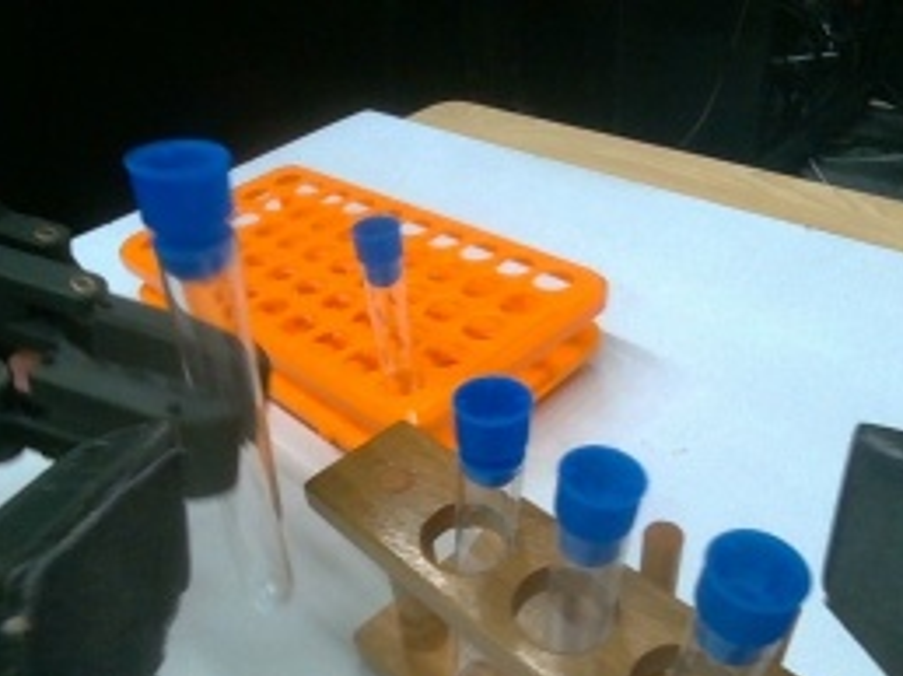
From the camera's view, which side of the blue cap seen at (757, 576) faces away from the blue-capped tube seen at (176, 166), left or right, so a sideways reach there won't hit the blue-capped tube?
Right.
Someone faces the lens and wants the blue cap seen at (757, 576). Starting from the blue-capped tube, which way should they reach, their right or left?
Left.
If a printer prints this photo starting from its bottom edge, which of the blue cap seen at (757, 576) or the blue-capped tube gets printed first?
The blue cap.
